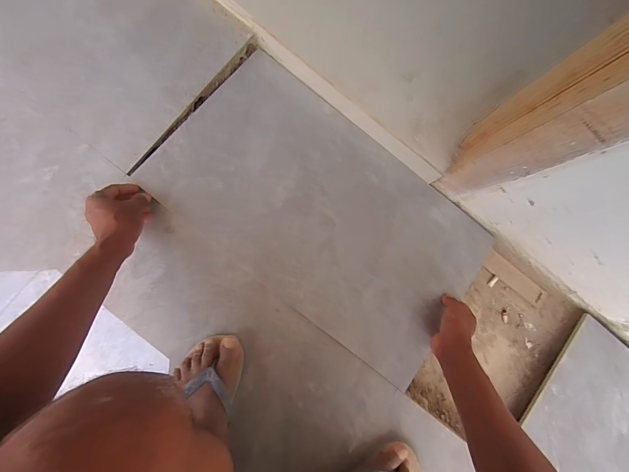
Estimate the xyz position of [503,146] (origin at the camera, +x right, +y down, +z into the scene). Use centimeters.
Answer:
(25.3, -12.0, 42.5)

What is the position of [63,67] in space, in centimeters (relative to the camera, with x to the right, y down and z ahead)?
(-43.4, -29.1, 54.9)

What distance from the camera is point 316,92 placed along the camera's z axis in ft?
1.997

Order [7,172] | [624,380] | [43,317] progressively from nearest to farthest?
[43,317] < [7,172] < [624,380]

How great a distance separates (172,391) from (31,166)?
563 millimetres

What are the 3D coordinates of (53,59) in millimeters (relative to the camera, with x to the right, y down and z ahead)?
(-450, -304, 548)

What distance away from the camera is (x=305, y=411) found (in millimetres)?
548

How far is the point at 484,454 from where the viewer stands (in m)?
0.399

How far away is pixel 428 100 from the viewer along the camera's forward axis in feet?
1.859

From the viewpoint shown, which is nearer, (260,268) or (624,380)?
(260,268)

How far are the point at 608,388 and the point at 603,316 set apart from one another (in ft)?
0.447

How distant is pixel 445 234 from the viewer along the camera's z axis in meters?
0.610

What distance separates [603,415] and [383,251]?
521 millimetres

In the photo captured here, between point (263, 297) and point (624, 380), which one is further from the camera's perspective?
point (624, 380)

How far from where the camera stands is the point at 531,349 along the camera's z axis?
65.2 centimetres

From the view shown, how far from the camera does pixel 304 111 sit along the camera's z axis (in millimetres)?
603

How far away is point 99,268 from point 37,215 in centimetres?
24.6

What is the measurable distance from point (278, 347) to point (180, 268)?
21.7cm

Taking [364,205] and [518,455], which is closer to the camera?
[518,455]

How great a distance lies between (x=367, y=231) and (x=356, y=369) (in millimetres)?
243

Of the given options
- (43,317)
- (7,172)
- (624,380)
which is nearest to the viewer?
(43,317)

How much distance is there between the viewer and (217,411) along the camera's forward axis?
1.596 feet

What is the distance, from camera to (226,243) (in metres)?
0.555
